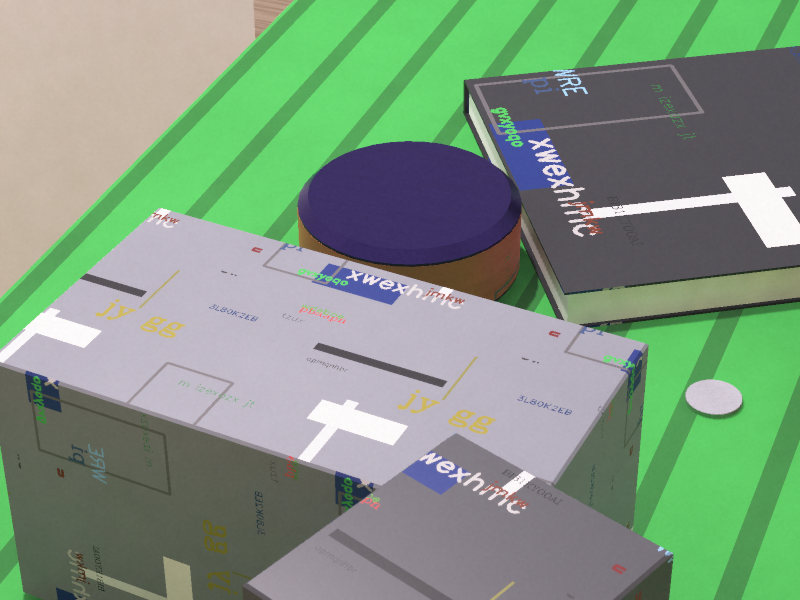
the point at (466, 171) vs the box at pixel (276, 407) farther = point at (466, 171)
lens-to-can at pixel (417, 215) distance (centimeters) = 72.4
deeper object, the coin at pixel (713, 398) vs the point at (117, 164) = point at (117, 164)
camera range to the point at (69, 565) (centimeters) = 59.2
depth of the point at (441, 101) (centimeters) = 86.6
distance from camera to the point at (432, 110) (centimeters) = 85.9
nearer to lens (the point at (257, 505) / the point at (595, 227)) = point at (257, 505)
